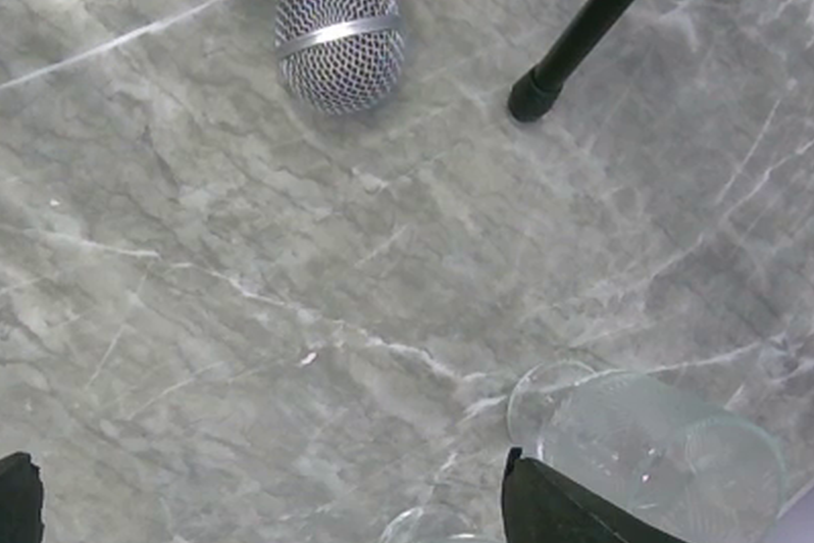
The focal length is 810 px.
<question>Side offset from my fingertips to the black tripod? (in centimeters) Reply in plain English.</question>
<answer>Roughly 10.3 cm to the right.</answer>
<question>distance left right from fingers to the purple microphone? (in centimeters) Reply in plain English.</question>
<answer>That's 1.9 cm to the right.</answer>
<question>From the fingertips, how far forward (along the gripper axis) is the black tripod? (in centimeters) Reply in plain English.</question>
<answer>That'd be 22.5 cm.</answer>
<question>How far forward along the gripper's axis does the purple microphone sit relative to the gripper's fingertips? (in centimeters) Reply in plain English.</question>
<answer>I'd say 19.7 cm.</answer>
